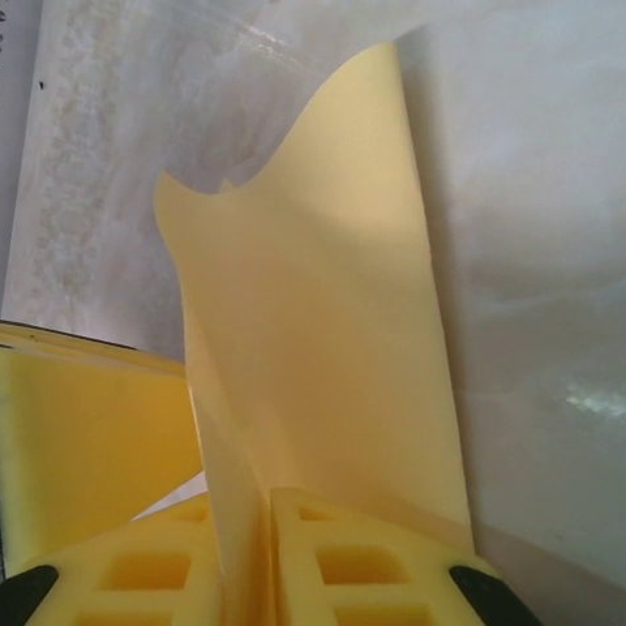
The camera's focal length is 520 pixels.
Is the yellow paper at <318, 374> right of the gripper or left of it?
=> right
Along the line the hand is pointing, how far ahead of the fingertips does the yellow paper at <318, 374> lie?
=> 2.2 centimeters
